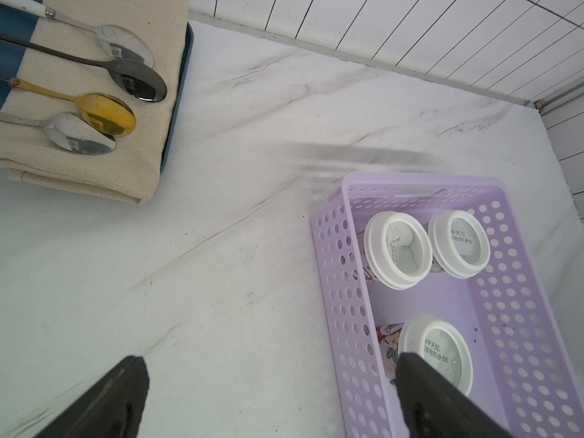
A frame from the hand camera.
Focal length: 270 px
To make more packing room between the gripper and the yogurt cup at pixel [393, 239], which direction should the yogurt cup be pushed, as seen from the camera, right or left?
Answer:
Right
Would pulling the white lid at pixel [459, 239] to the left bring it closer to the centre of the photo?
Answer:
Yes
